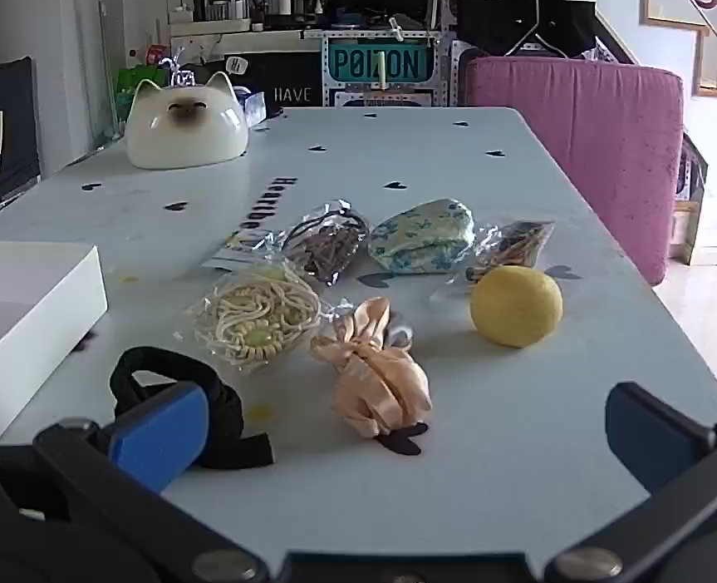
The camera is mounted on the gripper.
the white cat-shaped ceramic seen at (186, 126) depth value ... 30.9 inches
nearer the camera, the peach fabric scrunchie seen at (377, 377) or the yellow ball seen at (517, 307) ... the peach fabric scrunchie
depth of the pink cushioned chair seen at (580, 149) ... 73.1 inches
depth to point (688, 172) ... 80.7 inches
camera-to-point (458, 466) distance ... 11.5 inches
point (12, 573)-the blue floral pouch seen at (422, 234) closer to camera ... point (12, 573)
nearer of point (48, 42) and point (712, 363) ... point (712, 363)
3D distance between the yellow ball seen at (517, 307) and the pink cushioned chair seen at (580, 149) ... 65.6 inches
